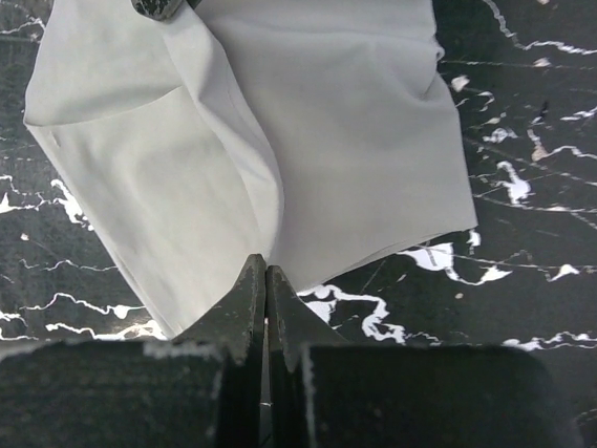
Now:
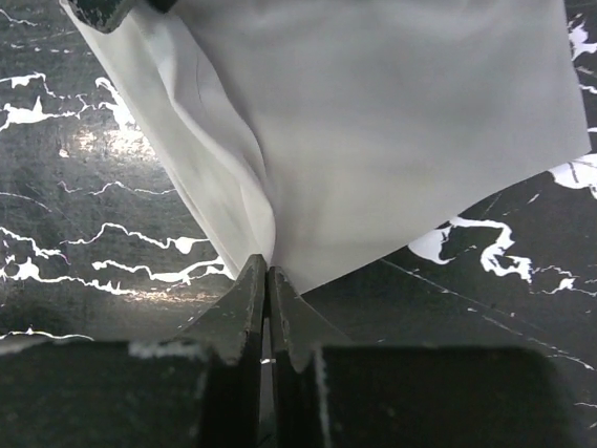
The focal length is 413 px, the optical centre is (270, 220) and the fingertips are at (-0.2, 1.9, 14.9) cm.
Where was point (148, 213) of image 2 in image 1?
[92, 286]
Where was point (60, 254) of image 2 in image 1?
[19, 317]
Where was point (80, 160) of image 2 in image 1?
[37, 242]
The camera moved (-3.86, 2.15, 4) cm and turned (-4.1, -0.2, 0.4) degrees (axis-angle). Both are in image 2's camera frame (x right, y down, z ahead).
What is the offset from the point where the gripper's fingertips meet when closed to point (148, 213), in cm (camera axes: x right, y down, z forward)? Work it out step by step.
Match in image 1: (92, 286)
Lens distortion: small
With the camera's turn undone = (92, 286) rotated by (4.1, 0.2, -0.4) degrees = (96, 257)
Disparity in x = 96 - 148 = -52 px
Pixels from centre = 96 - 270 = -174 px
Depth = (focal length · move right - pixels from centre · move ahead) / disparity = (413 · (-3.86) - (-174) · 4) / (-52) = (-1594.18 - (-696)) / (-52) = -898.18 / (-52) = 17.3 cm
Right of the camera = (x - centre x) · depth / focal length = (148 - 270) · 17.3 / 413 = -5.1 cm
Down from the camera = (y - centre y) · depth / focal length = (213 - 220) · 17.3 / 413 = -0.3 cm
Offset = (right, down, depth) - fingertips = (-5.1, -0.3, 17.3) - (-0.2, 1.9, 14.9) = (-4.9, -2.2, 2.4) cm
Is that point where the fingertips would close? no
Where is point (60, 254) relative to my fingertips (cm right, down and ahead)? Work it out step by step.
Match in image 1: (19, 317)
Lens distortion: small
With the camera's turn undone = (19, 317) rotated by (4.1, 0.2, -0.4) degrees = (25, 288)
Disparity in x = 25 - 60 = -35 px
Pixels from centre = 25 - 270 = -245 px
Depth = (focal length · move right - pixels from centre · move ahead) / disparity = (413 · (-3.86) - (-245) · 4) / (-35) = (-1594.18 - (-980)) / (-35) = -614.18 / (-35) = 17.5 cm
Right of the camera ≈ -9.1 cm
Down from the camera ≈ 1.4 cm
Offset = (right, down, depth) - fingertips = (-9.1, 1.4, 17.5) - (-0.2, 1.9, 14.9) = (-8.9, -0.5, 2.6) cm
Is that point where the fingertips would close? no
